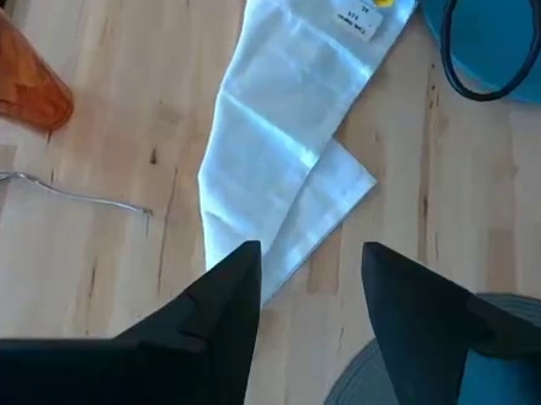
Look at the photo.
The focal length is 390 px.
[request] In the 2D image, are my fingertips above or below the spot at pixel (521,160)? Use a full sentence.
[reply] The fingertips appear below the spot at pixel (521,160) in the 2D image.
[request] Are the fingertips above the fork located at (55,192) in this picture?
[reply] No.
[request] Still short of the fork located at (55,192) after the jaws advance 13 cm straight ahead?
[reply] yes
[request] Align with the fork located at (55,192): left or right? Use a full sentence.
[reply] Relative to the gripper, the fork located at (55,192) is on the left.
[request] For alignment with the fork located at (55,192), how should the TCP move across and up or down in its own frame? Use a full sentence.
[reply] Aligning the claw with the fork located at (55,192) in the gripper frame takes 24.1 cm left and 8.4 cm down.
